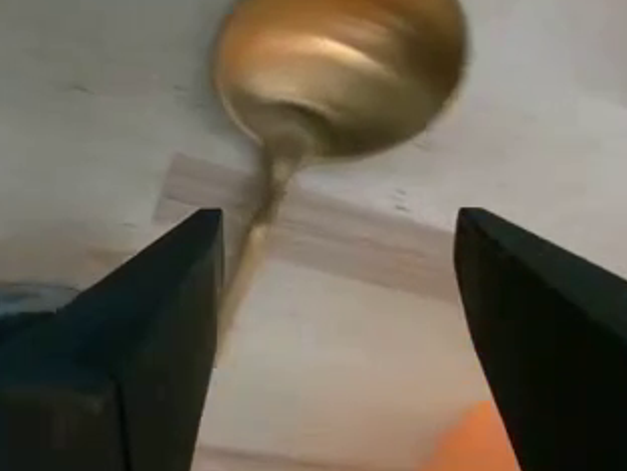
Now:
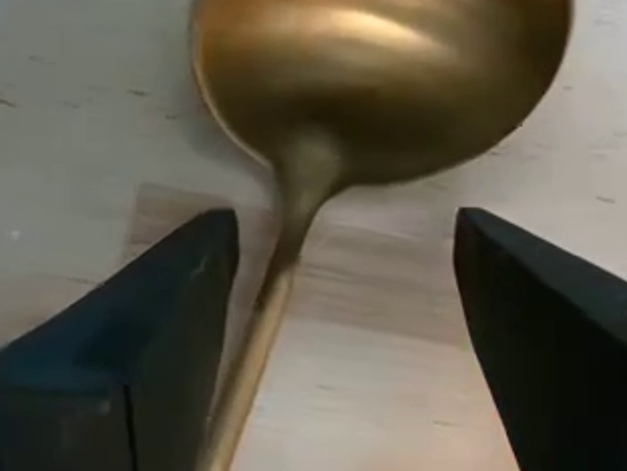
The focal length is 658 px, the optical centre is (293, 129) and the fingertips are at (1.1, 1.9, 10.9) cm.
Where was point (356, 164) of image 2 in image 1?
[321, 146]
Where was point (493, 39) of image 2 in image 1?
[416, 70]
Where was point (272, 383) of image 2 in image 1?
[250, 309]
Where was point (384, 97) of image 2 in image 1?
[343, 102]
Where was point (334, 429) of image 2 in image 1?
[294, 347]
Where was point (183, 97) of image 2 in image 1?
[207, 92]
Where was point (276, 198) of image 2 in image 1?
[263, 168]
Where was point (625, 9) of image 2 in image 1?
[516, 52]
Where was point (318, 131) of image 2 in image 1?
[296, 122]
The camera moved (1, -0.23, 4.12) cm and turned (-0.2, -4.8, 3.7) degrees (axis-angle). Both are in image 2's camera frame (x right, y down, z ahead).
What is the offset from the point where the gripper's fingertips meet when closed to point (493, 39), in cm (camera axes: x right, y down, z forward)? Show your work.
Same point in image 1: (416, 70)
Lens distortion: small, but the parallax is too slight for a reliable depth
Depth ≈ 9.7 cm
Right of the camera = (x − centre x) × depth ÷ focal length = (493 − 293) × 9.7 ÷ 658 = 2.9 cm
Down from the camera = (y − centre y) × depth ÷ focal length = (39 − 129) × 9.7 ÷ 658 = -1.3 cm
From the fingertips = (right, down, depth) − fingertips = (2.9, -1.3, 9.7) − (1.1, 1.9, 10.9) = (1.8, -3.2, -1.2) cm
Between the fingers? no
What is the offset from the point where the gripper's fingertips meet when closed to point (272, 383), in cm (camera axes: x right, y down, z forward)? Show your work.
Same point in image 1: (250, 309)
Lens distortion: small
Without the rotation = (250, 309) rotated by (0.2, 4.8, -3.7) degrees = (317, 307)
Shift in y = 307 − 383 = -76 px
Pixels from centre = 307 − 129 = 178 px
Depth = (focal length × move down − pixels from centre × move ahead) ÷ shift = (658 × (-0.23) − 178 × 4.12) ÷ (-76) = (-151.34 − 733.36) ÷ (-76) = -884.7 ÷ (-76) = 11.6 cm
Right of the camera = (x − centre x) × depth ÷ focal length = (272 − 293) × 11.6 ÷ 658 = -0.4 cm
Down from the camera = (y − centre y) × depth ÷ focal length = (383 − 129) × 11.6 ÷ 658 = 4.5 cm
From the fingertips = (right, down, depth) − fingertips = (-0.4, 4.5, 11.6) − (1.1, 1.9, 10.9) = (-1.5, 2.6, 0.7) cm
Between the fingers? no
